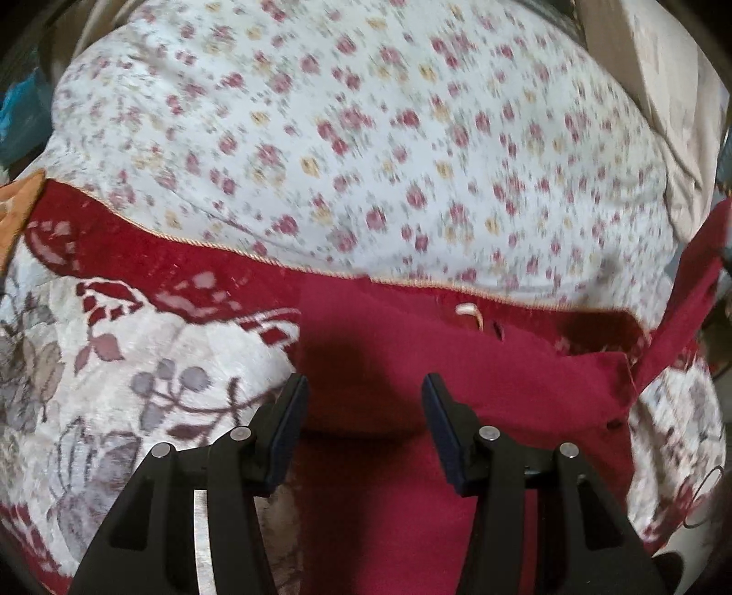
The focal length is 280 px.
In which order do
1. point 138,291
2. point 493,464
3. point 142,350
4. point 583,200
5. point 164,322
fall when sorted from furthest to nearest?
point 583,200, point 138,291, point 164,322, point 142,350, point 493,464

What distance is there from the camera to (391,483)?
170 mm

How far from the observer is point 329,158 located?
0.311m

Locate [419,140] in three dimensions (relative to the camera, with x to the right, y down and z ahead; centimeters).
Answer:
(6.9, -21.6, 31.6)

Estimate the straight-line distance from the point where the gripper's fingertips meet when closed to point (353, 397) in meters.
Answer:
0.079

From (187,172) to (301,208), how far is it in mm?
171

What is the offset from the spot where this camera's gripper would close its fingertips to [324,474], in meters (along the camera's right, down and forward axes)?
(-0.029, 0.081, 0.038)

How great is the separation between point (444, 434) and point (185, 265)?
347 millimetres

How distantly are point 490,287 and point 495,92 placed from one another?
30.6 centimetres

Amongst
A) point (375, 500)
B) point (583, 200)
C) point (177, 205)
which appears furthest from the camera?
point (583, 200)

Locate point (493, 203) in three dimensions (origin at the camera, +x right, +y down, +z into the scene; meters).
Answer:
(0.182, -0.148, 0.355)

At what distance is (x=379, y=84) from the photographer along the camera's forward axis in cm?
28.0

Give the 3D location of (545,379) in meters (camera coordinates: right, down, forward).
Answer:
(0.186, 0.075, 0.242)

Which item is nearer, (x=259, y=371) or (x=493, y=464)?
(x=493, y=464)

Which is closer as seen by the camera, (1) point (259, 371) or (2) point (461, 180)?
(1) point (259, 371)

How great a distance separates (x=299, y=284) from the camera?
0.331 metres

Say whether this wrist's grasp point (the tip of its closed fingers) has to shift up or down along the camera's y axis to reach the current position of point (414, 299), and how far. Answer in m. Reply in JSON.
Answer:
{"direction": "up", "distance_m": 0.044}

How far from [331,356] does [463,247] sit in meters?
0.251

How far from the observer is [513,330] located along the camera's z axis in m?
0.341

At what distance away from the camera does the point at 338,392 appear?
203mm

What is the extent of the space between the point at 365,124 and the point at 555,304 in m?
0.433

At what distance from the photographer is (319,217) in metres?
0.332

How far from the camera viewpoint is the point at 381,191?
0.331m

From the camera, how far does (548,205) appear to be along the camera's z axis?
37.5 cm

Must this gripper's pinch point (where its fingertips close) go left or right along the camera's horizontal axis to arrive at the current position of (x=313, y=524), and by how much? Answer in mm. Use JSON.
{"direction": "left", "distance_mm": 35}

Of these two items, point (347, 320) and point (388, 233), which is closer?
point (347, 320)

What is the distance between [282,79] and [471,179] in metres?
0.297
